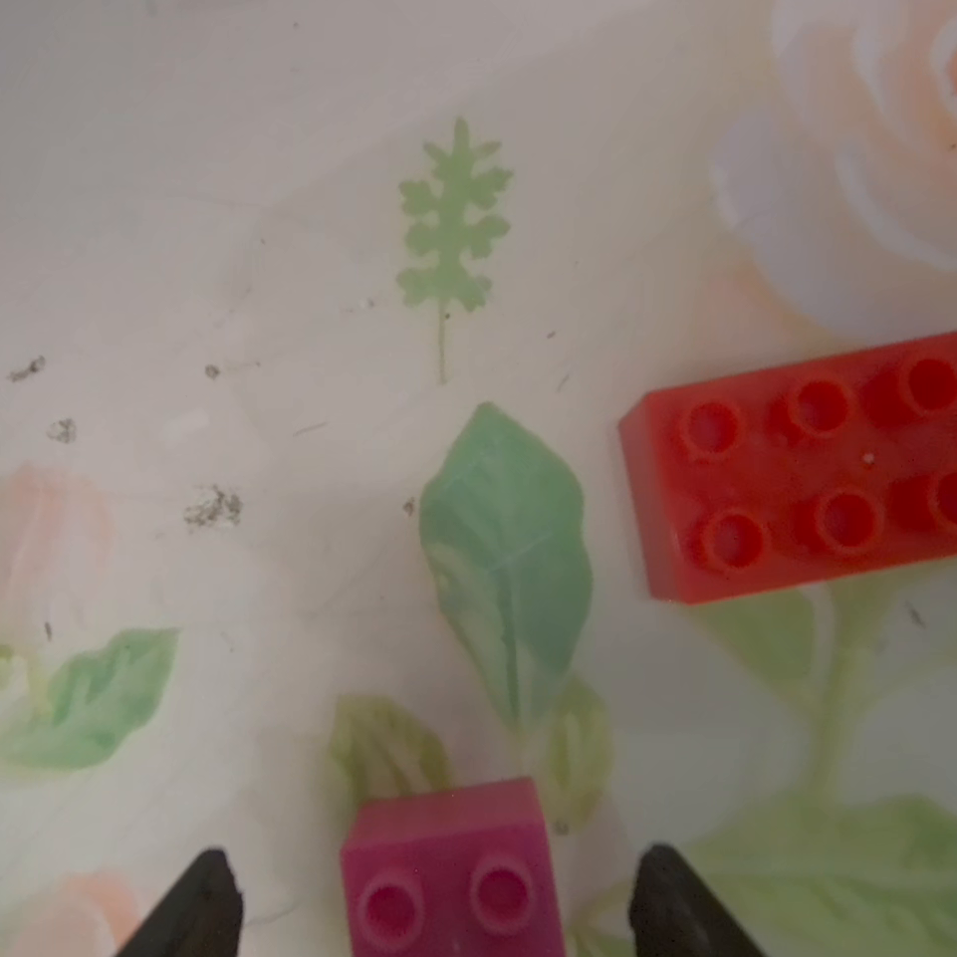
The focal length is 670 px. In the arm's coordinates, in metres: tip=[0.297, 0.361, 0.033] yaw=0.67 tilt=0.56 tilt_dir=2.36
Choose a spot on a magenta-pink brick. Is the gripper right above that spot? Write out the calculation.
Magenta-pink brick: pixel (448, 855)
Spot straight below the gripper: (439, 871)
Offset right in the picture ≈ 0.001 m
Offset up in the picture ≈ 0.002 m
Picture right, in the arm's axes = (cos(yaw), sin(yaw)) = (cos(0.67), sin(0.67)) = (0.784, 0.621)
Picture up, in the arm's axes = (-sin(yaw), cos(yaw)) = (-0.621, 0.784)
Move = offset right × picture right + offset up × picture up = 0.001 × (0.784, 0.621) + 0.002 × (-0.621, 0.784) = (0.000, 0.002) m
Goal = tip + move = (0.297, 0.361) + (0.000, 0.002) = (0.297, 0.363) m
Length of the move = √(0.000² + 0.002²) = 0.002 m
Lined up (within 0.02 m)? 0.002 < 0.02, so yes
